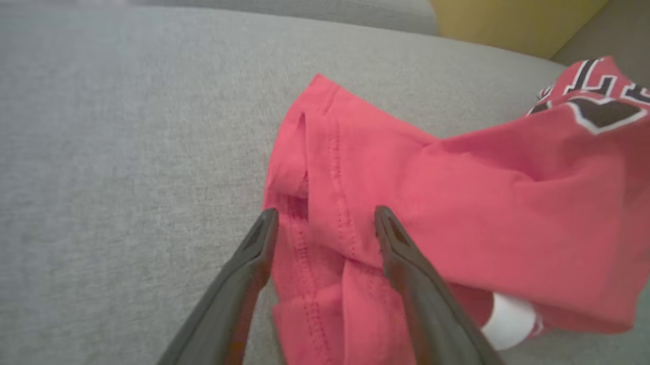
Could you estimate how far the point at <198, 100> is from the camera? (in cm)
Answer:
14.5
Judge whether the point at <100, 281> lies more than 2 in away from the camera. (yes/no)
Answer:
Yes.
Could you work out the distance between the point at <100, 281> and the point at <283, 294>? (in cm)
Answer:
6.8
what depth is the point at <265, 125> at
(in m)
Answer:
0.146
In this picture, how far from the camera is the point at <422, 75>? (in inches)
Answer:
9.0
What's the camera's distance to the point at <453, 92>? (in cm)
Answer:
22.3
